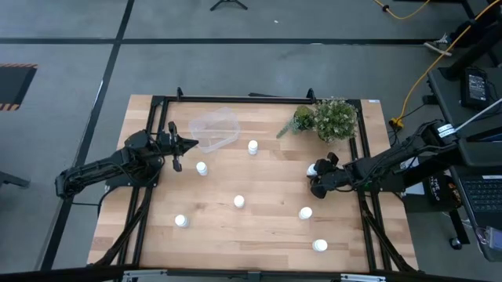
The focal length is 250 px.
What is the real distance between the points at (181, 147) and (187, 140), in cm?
3.7
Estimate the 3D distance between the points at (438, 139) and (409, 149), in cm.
8.4
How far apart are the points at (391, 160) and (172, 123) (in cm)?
74.5
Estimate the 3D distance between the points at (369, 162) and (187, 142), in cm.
63.2
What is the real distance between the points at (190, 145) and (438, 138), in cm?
78.7
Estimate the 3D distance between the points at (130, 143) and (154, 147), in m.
0.089
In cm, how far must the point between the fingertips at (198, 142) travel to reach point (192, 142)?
2.1
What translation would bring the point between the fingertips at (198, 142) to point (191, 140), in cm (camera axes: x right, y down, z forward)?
-2.1, -0.6, -0.9
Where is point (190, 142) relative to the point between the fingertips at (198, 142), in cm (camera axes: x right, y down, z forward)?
-2.6, 0.3, 0.0
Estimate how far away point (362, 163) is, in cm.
83.8
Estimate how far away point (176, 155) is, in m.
0.895
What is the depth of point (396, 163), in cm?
84.5
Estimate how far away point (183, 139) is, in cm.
90.8
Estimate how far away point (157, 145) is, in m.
0.880
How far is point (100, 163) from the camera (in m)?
0.856
